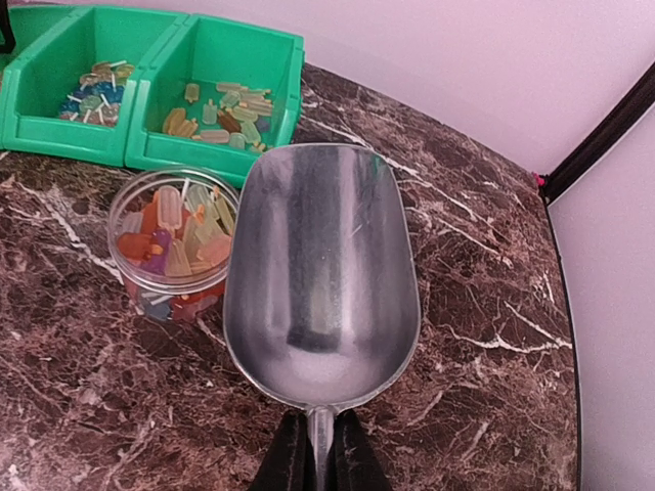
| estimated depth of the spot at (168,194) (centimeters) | 20 |
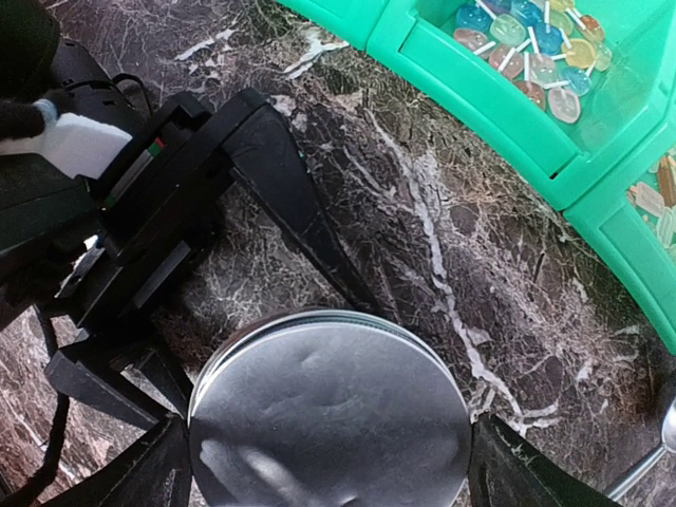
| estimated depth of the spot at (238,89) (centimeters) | 18 |
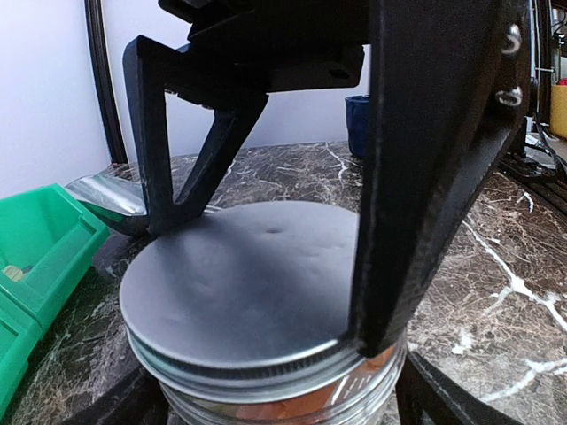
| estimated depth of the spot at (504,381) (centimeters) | 10 |
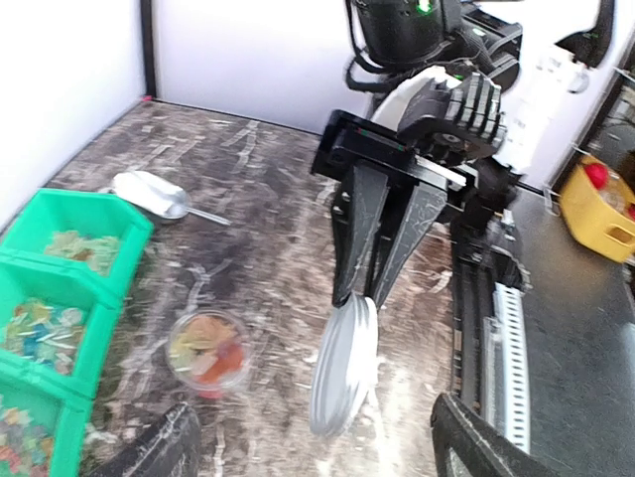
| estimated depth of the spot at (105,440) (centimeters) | 27 |
